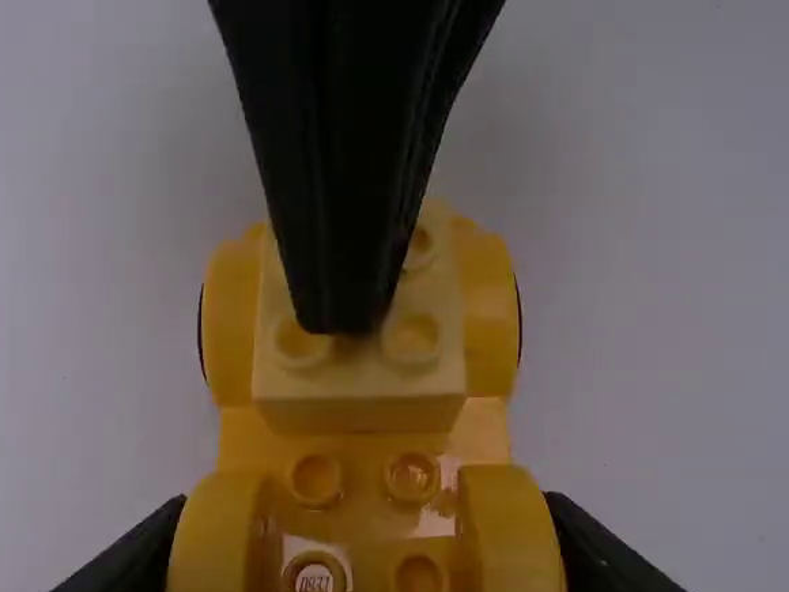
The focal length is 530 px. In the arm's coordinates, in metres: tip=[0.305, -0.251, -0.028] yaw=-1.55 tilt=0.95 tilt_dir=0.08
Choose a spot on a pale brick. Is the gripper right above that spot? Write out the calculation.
Pale brick: at (361, 398)
Going straight down, the gripper lands at: (368, 524)
Gap right in the picture ≈ 0.001 m
Gap up in the picture ≈ 0.014 m
Picture right, in the arm's axes = (cos(yaw), sin(yaw)) = (cos(-1.55), sin(-1.55)) = (0.021, -1.000)
Picture up, in the arm's axes = (-sin(yaw), cos(yaw)) = (1.000, 0.021)
Move = gap right · picture right + gap up · picture up = 0.001 · (0.021, -1.000) + 0.014 · (1.000, 0.021) = (0.014, -0.001) m
New position = tip + move = (0.305, -0.251) + (0.014, -0.001) = (0.319, -0.252) m
Length of the move = √(0.014² + (-0.001)²) = 0.014 m
Lined up (within 0.02 m)? 0.014 < 0.02, so yes
